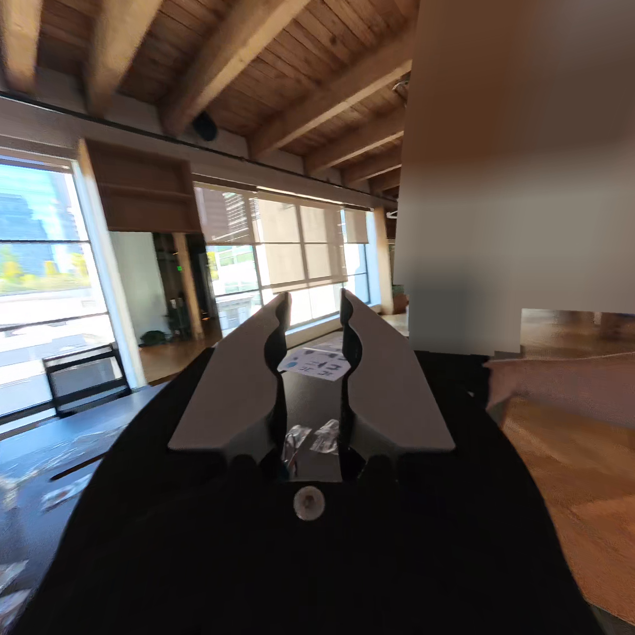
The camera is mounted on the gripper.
1. dist point (x=219, y=466) to point (x=315, y=382)? Give it in centimeters.
around 71 cm
2. For this photo, is point (x=315, y=382) or point (x=183, y=3) closer to the camera?
point (x=315, y=382)
3. What's the z-distance of point (x=119, y=270) from the camera? Give it in centimeters.
around 261 cm
4. Depth check: which is nearer the camera, point (x=275, y=628) or point (x=219, y=466)?
point (x=275, y=628)
5. distance camera point (x=100, y=387)
Give it in centimeters.
around 206 cm
6. From where this photo was taken, how far away is point (x=100, y=68)? Give it in centimeters.
around 218 cm
7. For the log: distance between point (x=100, y=387) and point (x=275, y=628)? Give it in centimeters.
around 267 cm
